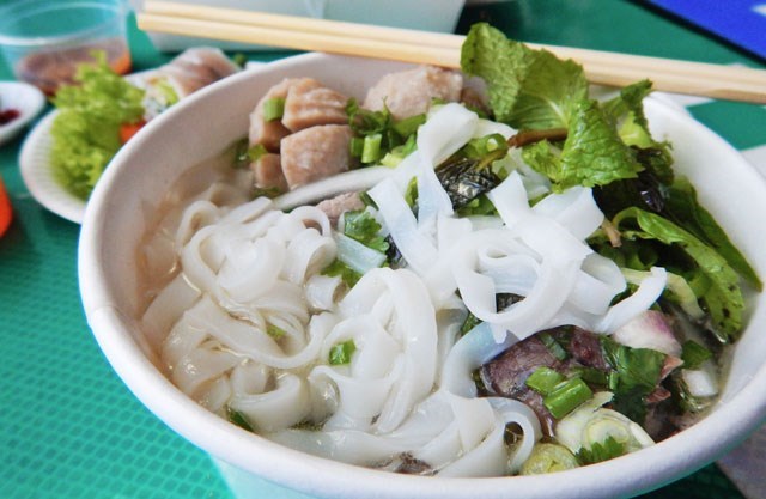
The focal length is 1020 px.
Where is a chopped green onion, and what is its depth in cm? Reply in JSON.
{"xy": [548, 460], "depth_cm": 19.2}
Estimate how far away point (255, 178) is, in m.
0.258
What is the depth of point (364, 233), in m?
0.231
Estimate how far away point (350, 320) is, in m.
0.217
